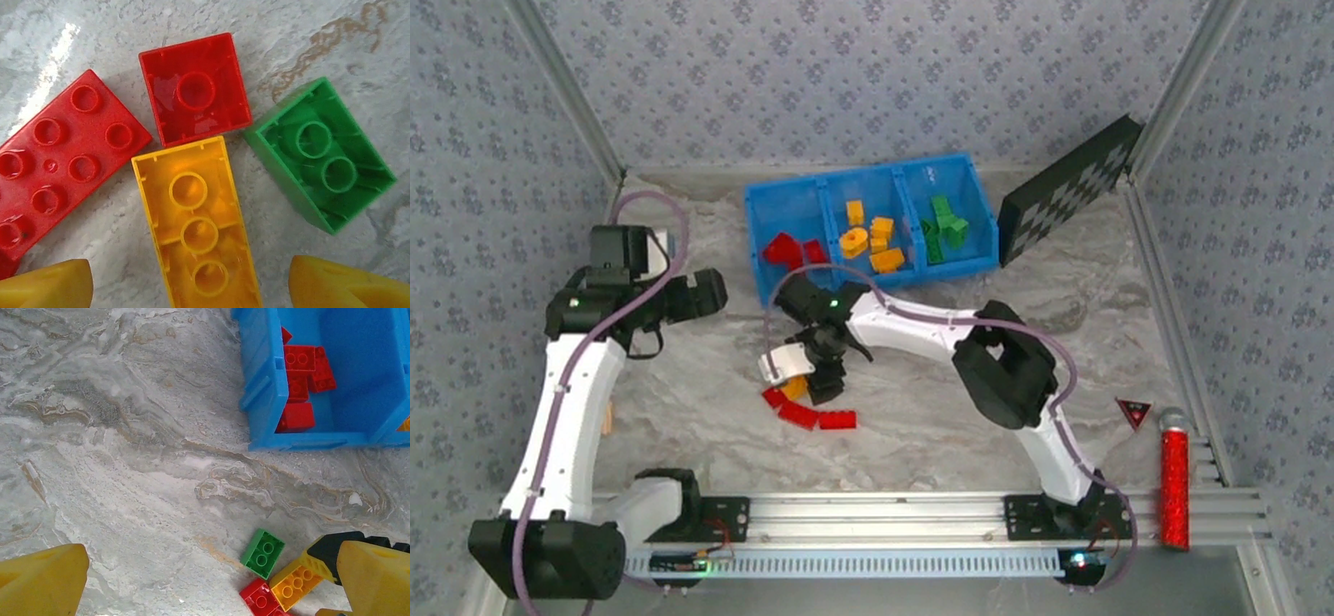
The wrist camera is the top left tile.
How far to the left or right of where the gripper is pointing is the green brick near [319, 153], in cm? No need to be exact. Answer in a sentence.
Seen from the wrist camera, the green brick near [319, 153] is offset from the fingertips by 5 cm to the right.
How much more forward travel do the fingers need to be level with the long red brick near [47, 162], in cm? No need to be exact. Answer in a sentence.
The forward offset of the long red brick near [47, 162] from the gripper's fingertips along the gripper's pointing direction is 2 cm.
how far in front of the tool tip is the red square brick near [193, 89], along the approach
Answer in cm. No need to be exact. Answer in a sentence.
The axial distance from the jaws to the red square brick near [193, 89] is 3 cm.
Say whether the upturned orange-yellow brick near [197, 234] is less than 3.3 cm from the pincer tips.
yes
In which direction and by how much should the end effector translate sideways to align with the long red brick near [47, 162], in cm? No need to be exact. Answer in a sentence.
To line the gripper up with the long red brick near [47, 162], it needs to move 5 cm to the left.
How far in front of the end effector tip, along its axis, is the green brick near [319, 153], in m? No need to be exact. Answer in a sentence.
The gripper's remaining advance to be level with the green brick near [319, 153] is 0.03 m.
